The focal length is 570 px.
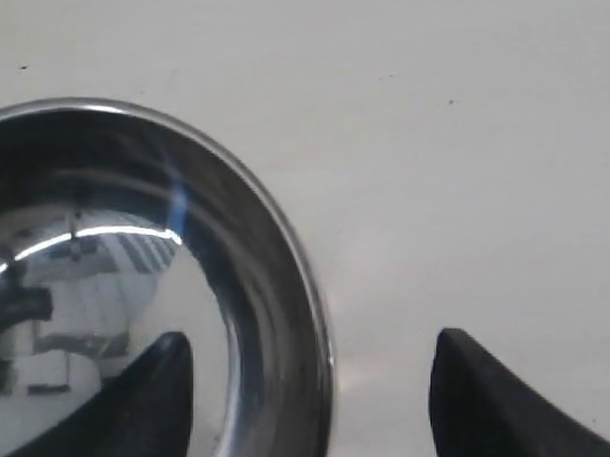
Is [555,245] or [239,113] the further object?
[239,113]

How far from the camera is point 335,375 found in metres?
0.178

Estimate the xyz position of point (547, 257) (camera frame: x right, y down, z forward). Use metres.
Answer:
(0.076, 0.009, 0.178)

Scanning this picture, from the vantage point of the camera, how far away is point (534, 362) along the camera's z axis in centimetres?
17.1

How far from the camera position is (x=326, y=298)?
18.7 cm

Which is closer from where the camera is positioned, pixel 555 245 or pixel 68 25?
pixel 555 245

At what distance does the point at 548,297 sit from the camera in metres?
0.175

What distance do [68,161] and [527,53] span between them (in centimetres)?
15.4

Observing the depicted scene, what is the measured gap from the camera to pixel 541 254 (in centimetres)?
17.8

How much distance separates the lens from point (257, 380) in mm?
177

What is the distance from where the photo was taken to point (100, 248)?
18.7 centimetres

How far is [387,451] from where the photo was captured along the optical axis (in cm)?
17.2

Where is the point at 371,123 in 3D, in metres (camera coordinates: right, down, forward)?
(0.023, -0.037, 0.200)

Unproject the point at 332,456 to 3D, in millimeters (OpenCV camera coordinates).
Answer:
(8, 70, 175)

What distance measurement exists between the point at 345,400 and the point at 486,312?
0.052 metres

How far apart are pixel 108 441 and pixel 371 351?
0.115 meters

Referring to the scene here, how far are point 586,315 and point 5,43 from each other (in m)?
0.241

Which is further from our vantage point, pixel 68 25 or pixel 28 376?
pixel 68 25

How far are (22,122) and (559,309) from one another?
0.537ft

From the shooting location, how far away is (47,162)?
0.167m

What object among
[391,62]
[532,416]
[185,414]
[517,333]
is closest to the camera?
[532,416]

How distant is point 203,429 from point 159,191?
0.249 feet

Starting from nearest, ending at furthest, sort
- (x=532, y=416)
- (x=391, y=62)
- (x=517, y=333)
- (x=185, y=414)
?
(x=532, y=416) → (x=185, y=414) → (x=517, y=333) → (x=391, y=62)
